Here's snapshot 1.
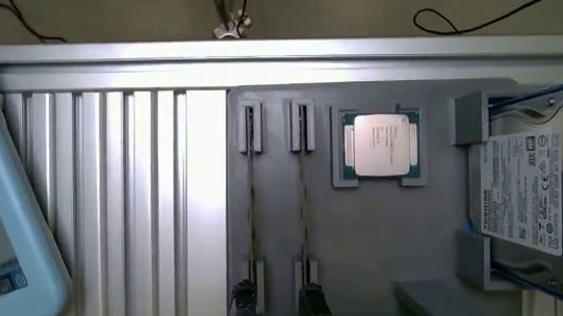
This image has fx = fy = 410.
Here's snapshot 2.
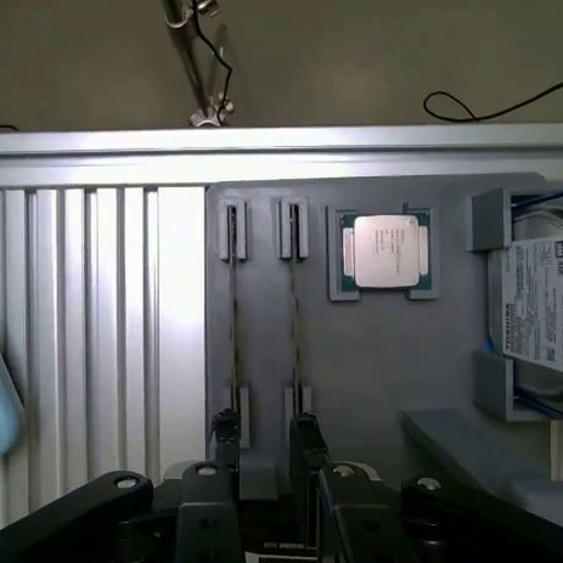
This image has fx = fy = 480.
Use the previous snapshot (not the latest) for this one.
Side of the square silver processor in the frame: right.
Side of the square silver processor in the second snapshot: right.
